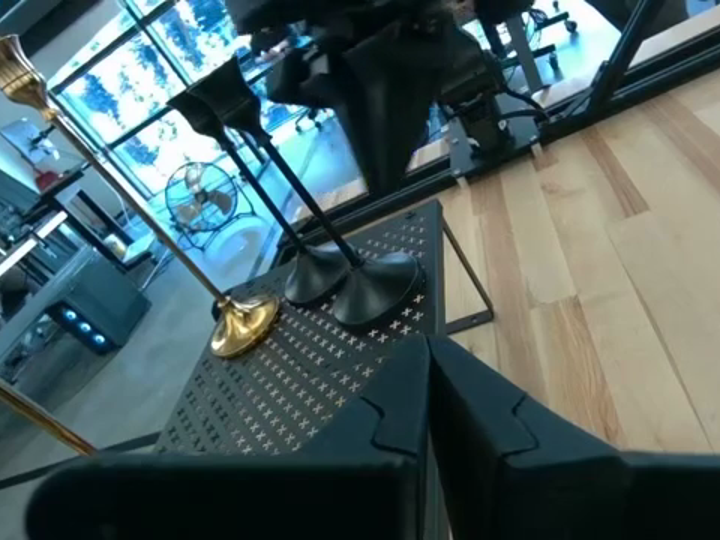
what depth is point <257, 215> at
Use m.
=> 3.910 m
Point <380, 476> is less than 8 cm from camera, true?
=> Yep
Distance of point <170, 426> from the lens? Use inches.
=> 13.9 in
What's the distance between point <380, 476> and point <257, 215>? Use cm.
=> 398.5 cm
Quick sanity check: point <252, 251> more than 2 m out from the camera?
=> Yep
